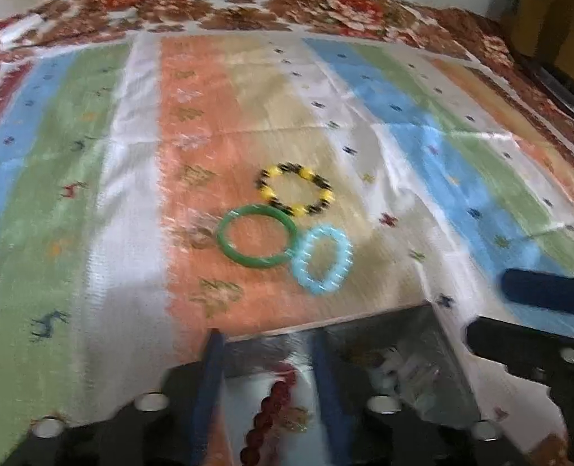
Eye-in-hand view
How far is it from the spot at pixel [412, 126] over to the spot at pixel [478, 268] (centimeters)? 26.7
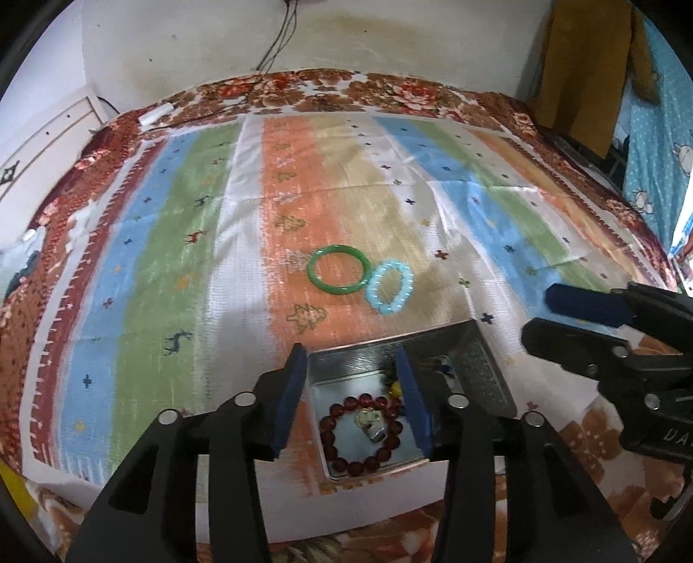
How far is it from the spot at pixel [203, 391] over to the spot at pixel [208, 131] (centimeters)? 68.6
